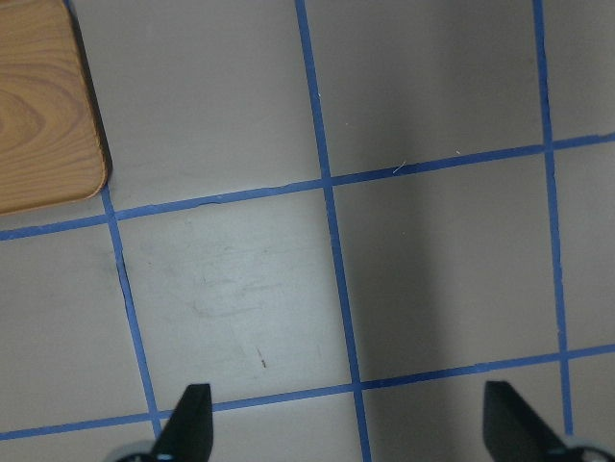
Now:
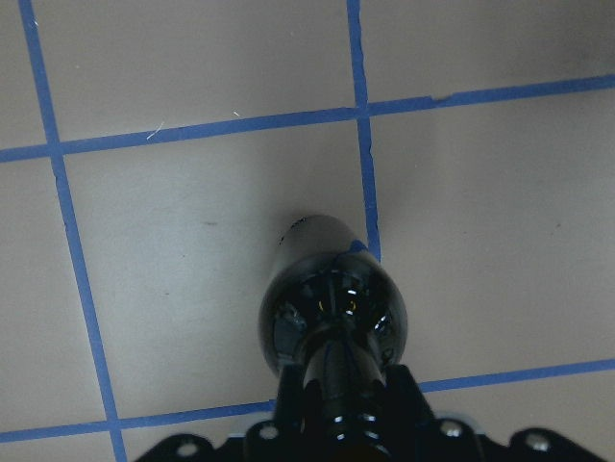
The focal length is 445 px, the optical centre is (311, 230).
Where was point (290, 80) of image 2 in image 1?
[497, 127]
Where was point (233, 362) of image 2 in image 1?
[448, 335]
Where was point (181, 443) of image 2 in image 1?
on the gripper
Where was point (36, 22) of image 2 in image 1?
[319, 94]
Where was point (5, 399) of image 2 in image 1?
[276, 369]
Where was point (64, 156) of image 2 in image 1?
[333, 187]
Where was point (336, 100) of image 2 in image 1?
[530, 140]
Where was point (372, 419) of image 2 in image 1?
moved
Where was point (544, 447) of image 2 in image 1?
on the gripper
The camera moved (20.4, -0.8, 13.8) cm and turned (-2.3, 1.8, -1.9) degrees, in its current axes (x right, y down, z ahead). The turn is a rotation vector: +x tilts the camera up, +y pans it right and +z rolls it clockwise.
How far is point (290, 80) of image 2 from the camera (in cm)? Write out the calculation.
Same point in image 1: (497, 127)
Lens distortion: small
With the camera's turn undone = (497, 127) rotated by (2.3, -1.8, 1.9) degrees = (486, 115)
Disparity in x = 486 − 290 = 196 px
Pixels from centre = 486 − 311 = 175 px
Depth = (focal length × move right − pixels from centre × move ahead) ÷ disparity = (445 × 20.4 − 175 × 13.8) ÷ 196 = (9078 − 2415) ÷ 196 = 6663 ÷ 196 = 34.0 cm
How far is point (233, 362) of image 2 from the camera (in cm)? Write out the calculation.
Same point in image 1: (448, 335)
Lens distortion: small
With the camera's turn undone = (448, 335) rotated by (2.3, -1.8, 1.9) degrees = (429, 320)
Disparity in x = 429 − 233 = 196 px
Pixels from centre = 429 − 311 = 118 px
Depth = (focal length × move right − pixels from centre × move ahead) ÷ disparity = (445 × 20.4 − 118 × 13.8) ÷ 196 = (9078 − 1628.4) ÷ 196 = 7449.6 ÷ 196 = 38.0 cm
